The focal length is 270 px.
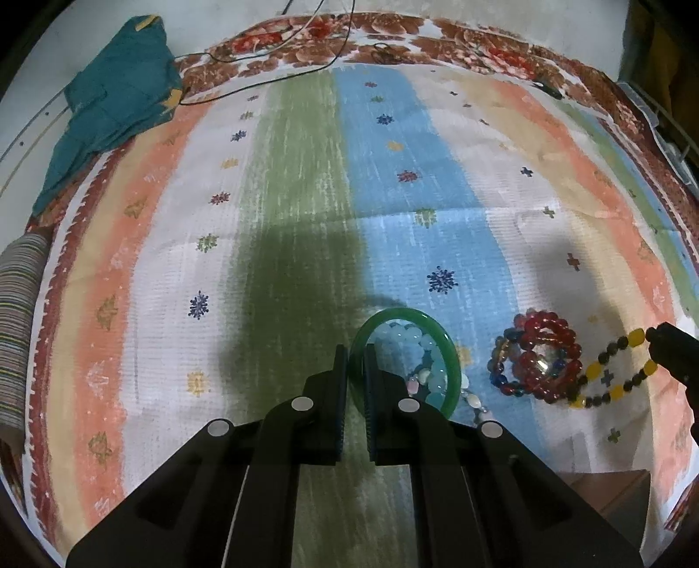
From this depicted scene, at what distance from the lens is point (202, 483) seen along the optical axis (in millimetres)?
43

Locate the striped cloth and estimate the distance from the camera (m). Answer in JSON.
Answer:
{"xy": [306, 197], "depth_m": 0.231}

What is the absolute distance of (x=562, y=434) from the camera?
5.34 inches

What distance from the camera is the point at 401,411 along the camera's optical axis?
2.94 inches

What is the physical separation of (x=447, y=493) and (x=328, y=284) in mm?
162

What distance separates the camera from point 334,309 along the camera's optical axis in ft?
0.608

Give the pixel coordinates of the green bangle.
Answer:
[452, 363]

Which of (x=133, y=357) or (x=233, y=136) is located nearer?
(x=133, y=357)

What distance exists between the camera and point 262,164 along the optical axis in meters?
0.255

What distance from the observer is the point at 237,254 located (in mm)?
204

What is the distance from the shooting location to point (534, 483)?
0.140 feet

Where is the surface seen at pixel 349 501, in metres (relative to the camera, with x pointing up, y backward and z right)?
(-0.129, -0.125, -0.003)

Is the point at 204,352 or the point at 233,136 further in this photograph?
the point at 233,136

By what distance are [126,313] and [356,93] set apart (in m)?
0.407

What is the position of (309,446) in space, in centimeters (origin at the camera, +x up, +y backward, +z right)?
(-4.4, -6.4, -1.2)

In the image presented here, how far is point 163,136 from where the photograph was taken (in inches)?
12.38

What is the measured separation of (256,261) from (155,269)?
10.7 centimetres

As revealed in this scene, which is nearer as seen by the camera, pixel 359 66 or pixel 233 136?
pixel 233 136

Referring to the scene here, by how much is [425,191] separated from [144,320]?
0.278 metres
